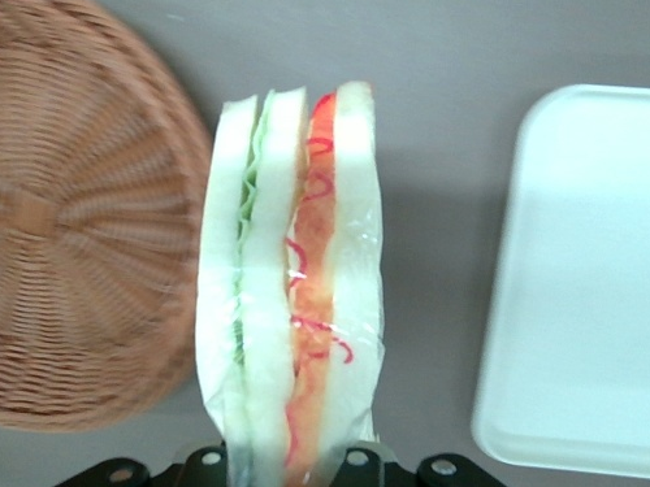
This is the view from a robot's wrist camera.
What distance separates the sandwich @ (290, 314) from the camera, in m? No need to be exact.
Its depth is about 0.12 m.

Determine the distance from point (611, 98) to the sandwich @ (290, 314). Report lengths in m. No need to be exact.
Close to 0.28 m.

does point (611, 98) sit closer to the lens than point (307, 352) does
no

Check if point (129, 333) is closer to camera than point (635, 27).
no

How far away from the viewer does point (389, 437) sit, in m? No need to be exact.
Maybe 0.38 m.

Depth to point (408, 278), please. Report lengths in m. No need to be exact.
Roughly 0.35 m from the viewpoint.

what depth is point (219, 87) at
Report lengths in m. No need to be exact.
Approximately 0.33 m.

